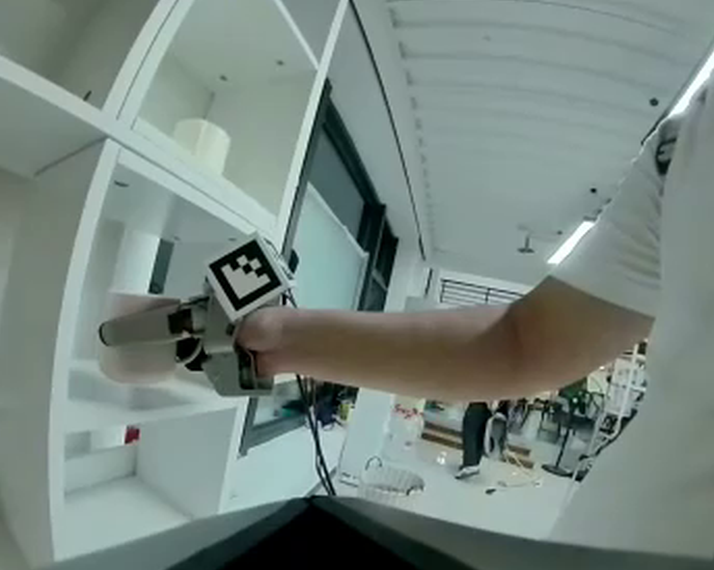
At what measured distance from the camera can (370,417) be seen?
2323 mm

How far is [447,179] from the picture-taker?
317.0 centimetres

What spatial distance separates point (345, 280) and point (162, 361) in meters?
2.58

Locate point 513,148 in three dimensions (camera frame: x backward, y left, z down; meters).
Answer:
(-2.474, -1.276, -1.129)

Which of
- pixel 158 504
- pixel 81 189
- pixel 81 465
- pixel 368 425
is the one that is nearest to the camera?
pixel 81 189

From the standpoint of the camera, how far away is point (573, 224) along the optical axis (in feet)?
10.66

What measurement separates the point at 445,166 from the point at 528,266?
2614 millimetres

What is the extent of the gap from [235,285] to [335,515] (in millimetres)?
235

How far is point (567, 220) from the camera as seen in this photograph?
3.22m

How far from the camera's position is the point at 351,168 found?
2655mm

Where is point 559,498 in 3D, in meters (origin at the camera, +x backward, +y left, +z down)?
(-2.745, -2.357, 2.196)

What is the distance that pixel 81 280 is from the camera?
19.9 centimetres

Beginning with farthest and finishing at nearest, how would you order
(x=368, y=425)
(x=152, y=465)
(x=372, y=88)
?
(x=368, y=425)
(x=372, y=88)
(x=152, y=465)

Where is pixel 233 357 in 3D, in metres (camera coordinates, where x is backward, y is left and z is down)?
(-0.291, 0.123, 0.071)

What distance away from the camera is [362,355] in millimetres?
296

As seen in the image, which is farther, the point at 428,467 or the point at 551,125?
the point at 428,467

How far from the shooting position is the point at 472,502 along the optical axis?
88.01 inches

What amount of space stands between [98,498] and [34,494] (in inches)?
10.40

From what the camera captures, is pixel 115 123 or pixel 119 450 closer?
pixel 115 123

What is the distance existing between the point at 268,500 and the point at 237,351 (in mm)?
1232

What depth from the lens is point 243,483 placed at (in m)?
1.16

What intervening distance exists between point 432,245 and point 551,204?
6.889ft

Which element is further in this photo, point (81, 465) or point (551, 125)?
point (551, 125)
